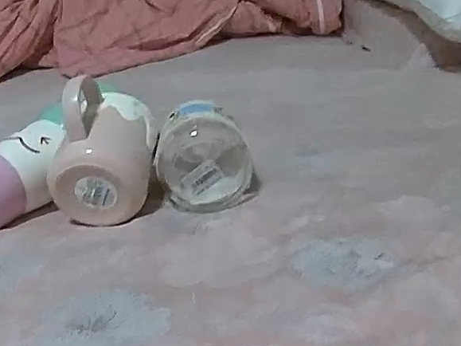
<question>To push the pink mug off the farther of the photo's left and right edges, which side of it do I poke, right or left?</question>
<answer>left</answer>
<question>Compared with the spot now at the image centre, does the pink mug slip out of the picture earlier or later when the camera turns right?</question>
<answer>earlier</answer>
